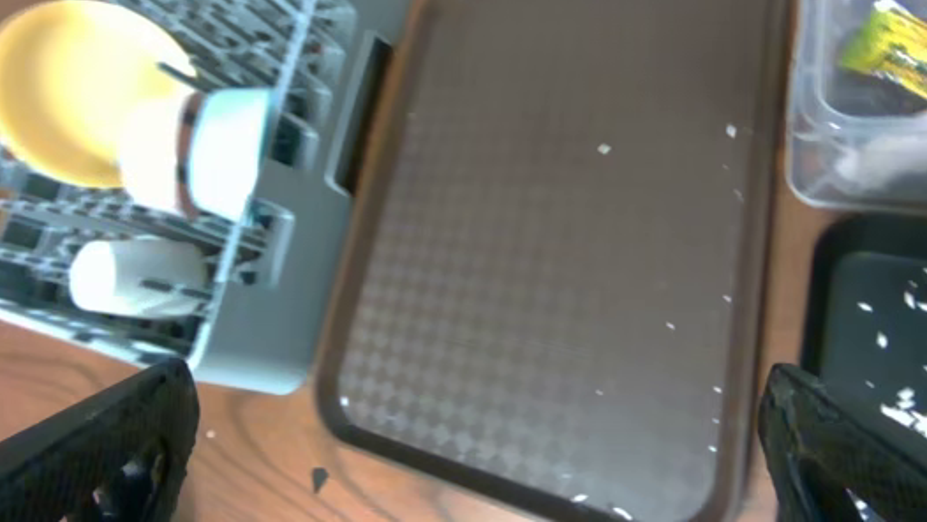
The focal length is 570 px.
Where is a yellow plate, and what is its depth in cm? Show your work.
Position in the image: (66, 71)
Edge pixels: (18, 158), (129, 11)
Apparent span = √((129 - 18)² + (158 - 11)²) = 184 px
Real span ≈ 17.7 cm
Depth = focal length × real span / apparent span = 570 × 17.7 / 184 = 54.8 cm
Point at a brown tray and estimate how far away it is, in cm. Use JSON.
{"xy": [540, 355], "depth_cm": 37.2}
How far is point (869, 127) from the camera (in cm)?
24.4
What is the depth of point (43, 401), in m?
0.624
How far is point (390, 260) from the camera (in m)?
0.455
